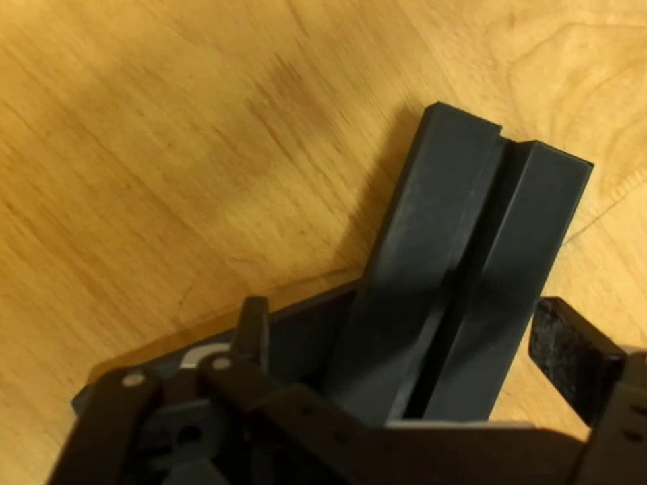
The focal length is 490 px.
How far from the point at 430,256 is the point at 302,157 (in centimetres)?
6.4

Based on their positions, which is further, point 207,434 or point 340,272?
point 340,272

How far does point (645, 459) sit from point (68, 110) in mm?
202

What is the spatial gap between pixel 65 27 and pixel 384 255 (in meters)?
0.15

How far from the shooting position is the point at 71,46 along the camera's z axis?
18.5 cm

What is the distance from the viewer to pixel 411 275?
183 millimetres

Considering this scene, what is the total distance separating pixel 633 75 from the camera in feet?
0.69

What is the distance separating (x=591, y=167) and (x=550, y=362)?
78 millimetres

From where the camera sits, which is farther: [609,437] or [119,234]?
[119,234]

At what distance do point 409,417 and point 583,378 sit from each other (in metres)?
0.08

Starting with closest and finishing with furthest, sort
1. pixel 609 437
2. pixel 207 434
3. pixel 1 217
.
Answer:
pixel 609 437 → pixel 207 434 → pixel 1 217

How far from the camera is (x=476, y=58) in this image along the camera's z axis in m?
0.20

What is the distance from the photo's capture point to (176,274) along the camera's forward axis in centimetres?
20.0

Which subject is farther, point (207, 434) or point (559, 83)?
point (559, 83)

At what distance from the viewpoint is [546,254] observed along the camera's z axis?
18.6 centimetres

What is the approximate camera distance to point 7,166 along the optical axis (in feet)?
0.61

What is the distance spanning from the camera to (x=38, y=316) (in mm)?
196

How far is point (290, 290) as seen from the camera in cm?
20.7

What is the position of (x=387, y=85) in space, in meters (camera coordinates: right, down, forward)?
(0.025, -0.063, 0.199)

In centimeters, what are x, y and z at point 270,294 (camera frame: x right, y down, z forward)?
(-2.2, 2.2, 20.6)

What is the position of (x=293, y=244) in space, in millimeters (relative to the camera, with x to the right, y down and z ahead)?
(-13, 1, 204)

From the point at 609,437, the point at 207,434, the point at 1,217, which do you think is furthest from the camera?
the point at 1,217

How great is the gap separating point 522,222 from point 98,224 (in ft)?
0.53
